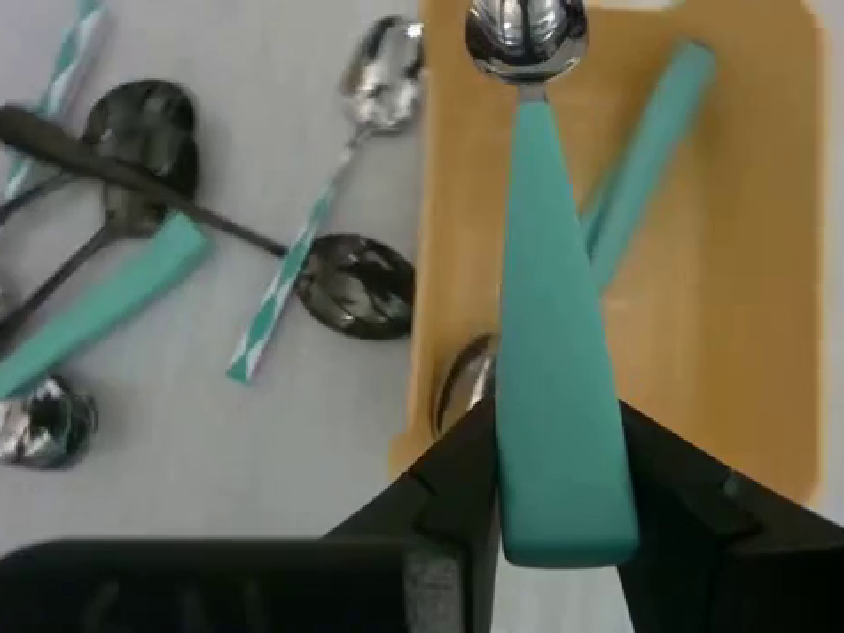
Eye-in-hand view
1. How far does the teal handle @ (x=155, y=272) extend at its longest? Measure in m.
0.105 m
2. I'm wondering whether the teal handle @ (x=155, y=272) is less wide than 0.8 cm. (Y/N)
N
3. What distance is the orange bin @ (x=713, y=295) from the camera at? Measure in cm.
25.4 cm
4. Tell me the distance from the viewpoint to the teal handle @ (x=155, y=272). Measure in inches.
9.6 in
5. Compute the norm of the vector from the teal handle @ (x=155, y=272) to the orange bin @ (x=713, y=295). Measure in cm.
24.3 cm
